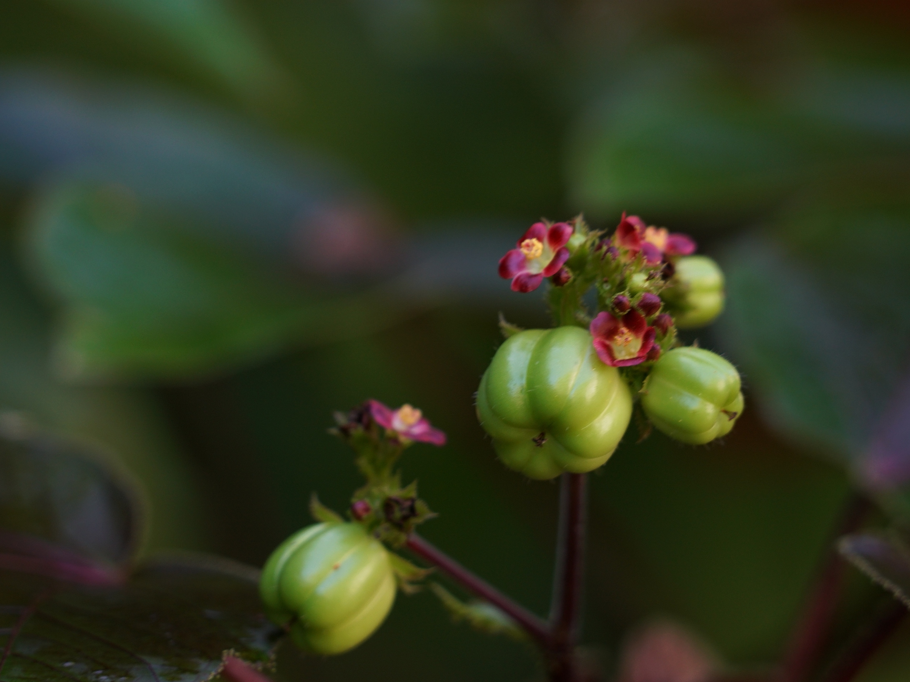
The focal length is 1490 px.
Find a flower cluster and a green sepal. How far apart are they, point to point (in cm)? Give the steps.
Flower cluster: at (613, 280), depth ~ 11.0 cm
Green sepal: at (478, 615), depth ~ 11.8 cm
Difference in the image plane ~ 2.8 cm
Depth difference = 11.8 - 11.0 = 0.8 cm
Total distance = sqrt(difference in the image plane**2 + depth difference**2) = sqrt(2.8**2 + 0.8**2) = 2.9 cm
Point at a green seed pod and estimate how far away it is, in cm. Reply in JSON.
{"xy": [553, 403], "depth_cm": 10.2}
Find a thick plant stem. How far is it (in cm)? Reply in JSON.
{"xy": [803, 643], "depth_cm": 15.0}
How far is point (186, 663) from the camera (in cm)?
11.1
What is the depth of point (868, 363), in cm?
16.8
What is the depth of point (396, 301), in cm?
21.5
